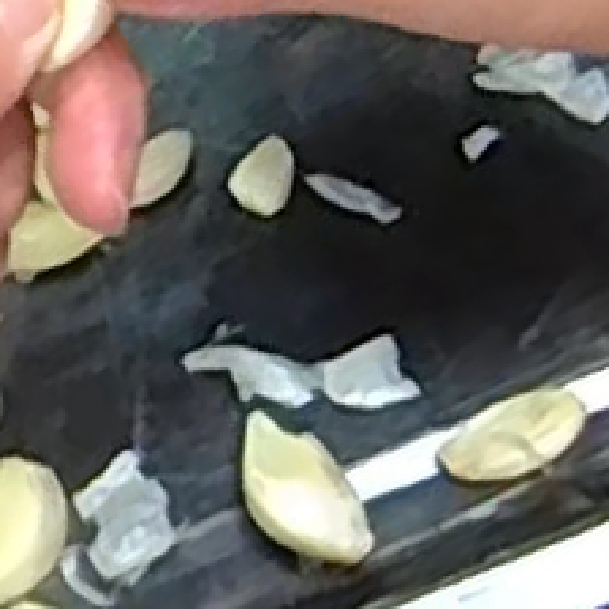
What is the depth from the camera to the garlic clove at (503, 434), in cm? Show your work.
Opposite edges: (446, 473), (582, 404)
True size across the view: about 2.9 cm
Apparent size = sqrt((582 - 446)^2 + (473 - 404)^2) = 153 px
Focal length: about 1650 px
Distance from the camera = focal length * true size / apparent size = 1650 * 2.9 / 153 = 31.3 cm
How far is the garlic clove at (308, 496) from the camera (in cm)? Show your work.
Opposite edges: (249, 413), (358, 563)
True size across the view: about 3.5 cm
Apparent size = sqrt((358 - 249)^2 + (563 - 413)^2) = 185 px
Distance from the camera = focal length * true size / apparent size = 1650 * 3.5 / 185 = 31.2 cm
